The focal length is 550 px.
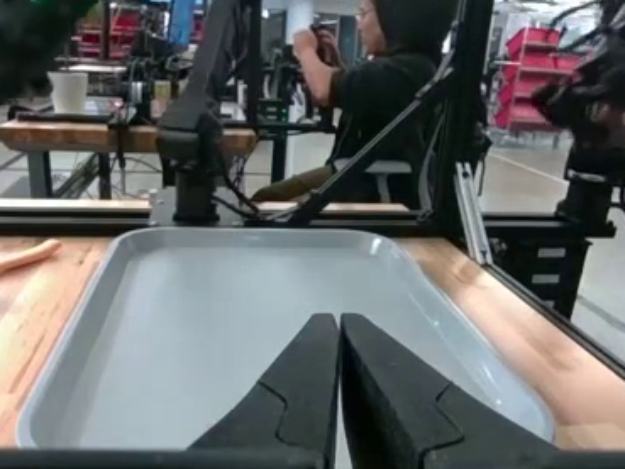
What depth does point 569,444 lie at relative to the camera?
39.1 cm

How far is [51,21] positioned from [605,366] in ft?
1.91

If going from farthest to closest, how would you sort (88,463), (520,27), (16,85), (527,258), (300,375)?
(520,27) → (527,258) → (16,85) → (300,375) → (88,463)

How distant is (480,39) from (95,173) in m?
1.70

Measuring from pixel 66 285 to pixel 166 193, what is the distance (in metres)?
0.27

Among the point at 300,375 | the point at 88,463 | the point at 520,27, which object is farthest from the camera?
the point at 520,27

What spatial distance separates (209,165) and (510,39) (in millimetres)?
4706

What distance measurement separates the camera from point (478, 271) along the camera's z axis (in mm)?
702

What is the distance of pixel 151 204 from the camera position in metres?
0.81

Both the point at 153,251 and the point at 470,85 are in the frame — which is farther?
the point at 470,85

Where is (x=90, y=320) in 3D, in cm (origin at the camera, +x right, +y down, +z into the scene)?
(-19.5, 7.6, 47.2)

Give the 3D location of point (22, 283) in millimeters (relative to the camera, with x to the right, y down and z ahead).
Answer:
(-311, 53, 574)

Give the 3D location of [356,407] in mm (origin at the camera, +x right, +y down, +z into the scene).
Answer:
(7, 27, 86)

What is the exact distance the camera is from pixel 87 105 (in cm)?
197.6

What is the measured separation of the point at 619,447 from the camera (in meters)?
0.39

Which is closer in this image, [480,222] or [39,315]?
[39,315]

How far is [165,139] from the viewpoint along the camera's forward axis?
27.27 inches

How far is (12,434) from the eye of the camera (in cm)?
35.3

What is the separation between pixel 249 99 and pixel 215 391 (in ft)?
5.86

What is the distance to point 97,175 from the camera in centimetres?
206.0

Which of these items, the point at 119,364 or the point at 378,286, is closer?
the point at 119,364

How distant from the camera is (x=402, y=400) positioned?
70 millimetres

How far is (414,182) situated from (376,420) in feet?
2.79
